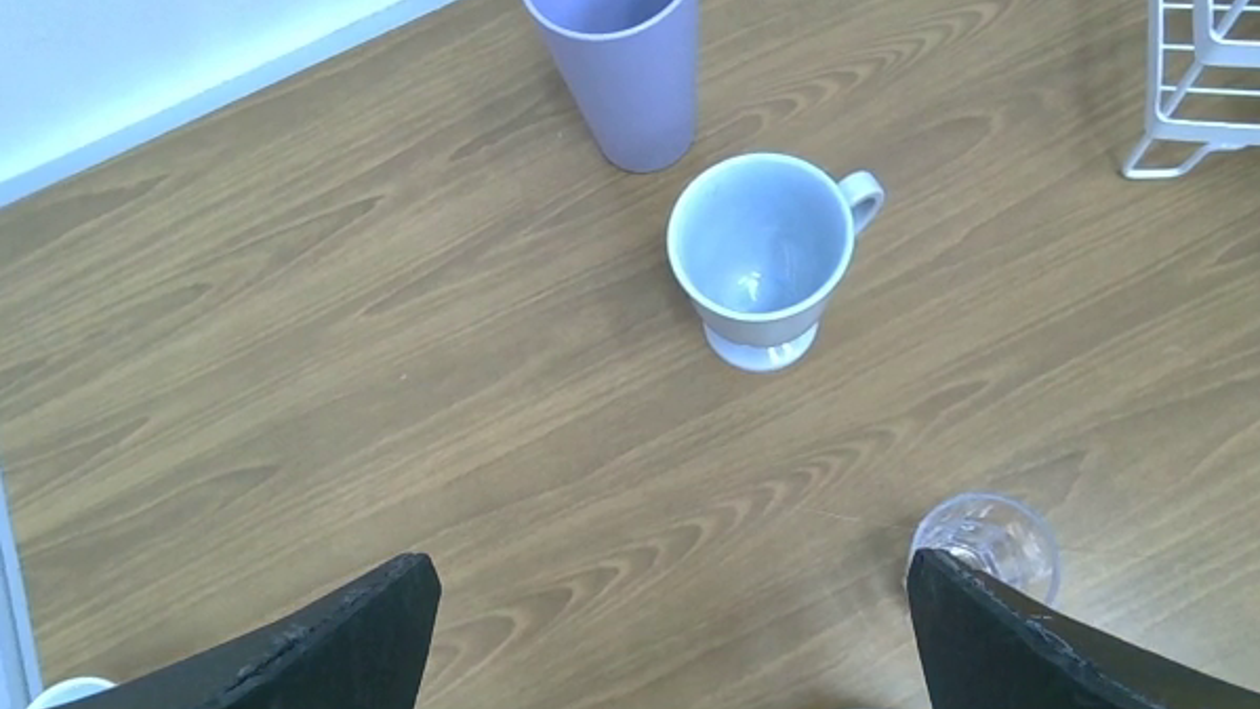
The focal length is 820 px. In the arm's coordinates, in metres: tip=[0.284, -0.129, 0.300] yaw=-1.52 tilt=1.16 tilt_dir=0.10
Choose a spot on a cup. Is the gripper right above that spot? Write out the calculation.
Cup: pixel (764, 226)
Spot straight below the gripper: (741, 656)
Gap right in the picture ≈ 0.020 m
Gap up in the picture ≈ 0.214 m
Picture right, in the arm's axes = (cos(yaw), sin(yaw)) = (cos(-1.52), sin(-1.52)) = (0.051, -0.999)
Picture up, in the arm's axes = (-sin(yaw), cos(yaw)) = (0.999, 0.051)
Move = gap right × picture right + gap up × picture up = 0.020 × (0.051, -0.999) + 0.214 × (0.999, 0.051) = (0.215, -0.009) m
Goal = tip + move = (0.284, -0.129) + (0.215, -0.009) = (0.499, -0.138) m
Length of the move = √(0.215² + (-0.009)²) = 0.215 m
Lined up (within 0.02 m)? 0.215 ≥ 0.02, so no
